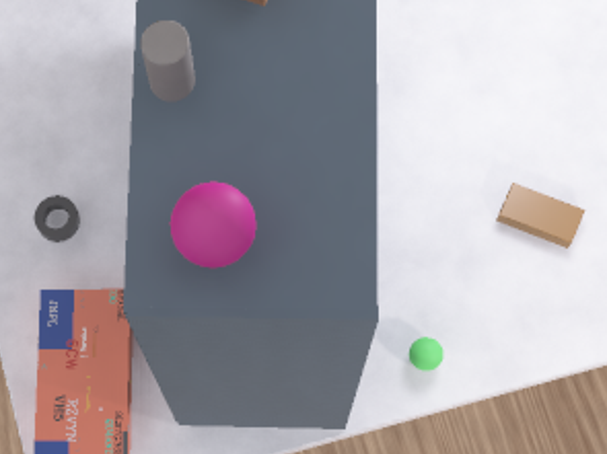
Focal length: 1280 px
Along the viewing direction, how far away is pixel (x=270, y=411)? (in feet) -> 4.7 feet
Would you say the ball at pixel (x=212, y=224) or pixel (x=568, y=3) is farther from the camera? -> pixel (x=568, y=3)
Which one is closer to the lens, pixel (x=274, y=198) or the box at pixel (x=83, y=376), in this image? -> pixel (x=274, y=198)
For this image, determine the depth of pixel (x=126, y=436). (in feet) -> 4.9 feet
Tell me the distance from the viewpoint to pixel (x=87, y=352). (in feet) -> 5.0 feet
